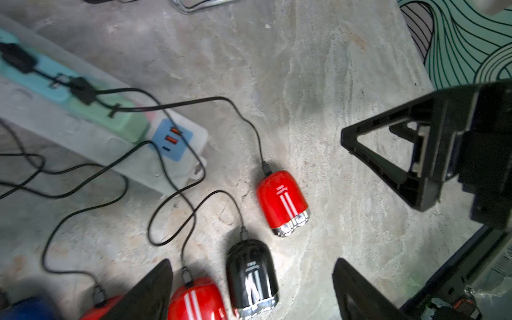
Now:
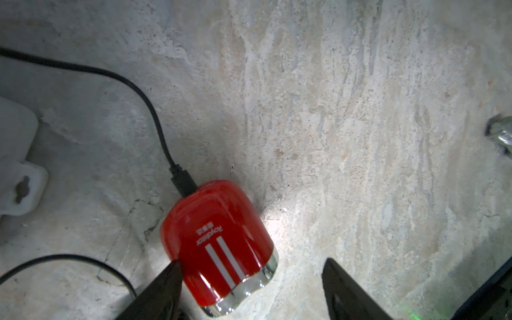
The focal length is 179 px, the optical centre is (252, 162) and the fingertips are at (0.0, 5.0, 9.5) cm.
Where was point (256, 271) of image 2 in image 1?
[302, 212]
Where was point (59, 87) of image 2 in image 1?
[214, 126]
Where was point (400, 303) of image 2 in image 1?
[385, 267]
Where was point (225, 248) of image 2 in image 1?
[288, 198]
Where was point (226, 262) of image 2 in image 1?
[288, 205]
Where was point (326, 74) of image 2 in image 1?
[327, 126]
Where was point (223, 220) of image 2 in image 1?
[288, 184]
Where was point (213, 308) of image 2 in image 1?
[280, 229]
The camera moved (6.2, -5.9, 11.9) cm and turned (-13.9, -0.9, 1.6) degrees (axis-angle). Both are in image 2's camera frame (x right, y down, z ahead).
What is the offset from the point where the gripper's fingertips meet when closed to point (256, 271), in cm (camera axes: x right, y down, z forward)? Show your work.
In image 1: (302, 212)
Lens distortion: small
Corrected for the turn = (302, 212) rotated by (13.9, 0.9, -1.6) degrees = (304, 166)
Shift in y = 166 - 271 = -105 px
Pixels from centre = 166 - 162 = 4 px
Depth = (focal length · move down - pixels from centre · move ahead) / shift = (179 · (-5.9) - 4 · 11.9) / (-105) = (-1056.1 - 47.6) / (-105) = -1103.7 / (-105) = 10.5 cm
Right of the camera ≈ 0.3 cm
Down from the camera ≈ 5.9 cm
From the fingertips = (right, down, depth) - fingertips = (0.3, 5.9, 10.5) - (0.0, 5.0, 9.5) = (0.3, 0.9, 1.0) cm
Between the fingers? maybe
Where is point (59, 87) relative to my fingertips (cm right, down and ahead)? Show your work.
In image 1: (214, 126)
Lens distortion: small
Corrected for the turn = (214, 126) rotated by (13.9, 0.9, -1.6) degrees = (212, 79)
Shift in x = 212 - 59 = 153 px
Pixels from centre = 212 - 252 = -40 px
Depth = (focal length · move right - pixels from centre · move ahead) / shift = (179 · 6.2 - (-40) · 11.9) / 153 = (1109.8 - (-476)) / 153 = 1585.8 / 153 = 10.4 cm
Right of the camera ≈ -11.2 cm
Down from the camera ≈ -4.1 cm
From the fingertips = (right, down, depth) - fingertips = (-11.2, -4.1, 10.4) - (0.0, 5.0, 9.5) = (-11.2, -9.1, 0.9) cm
Between the fingers? no
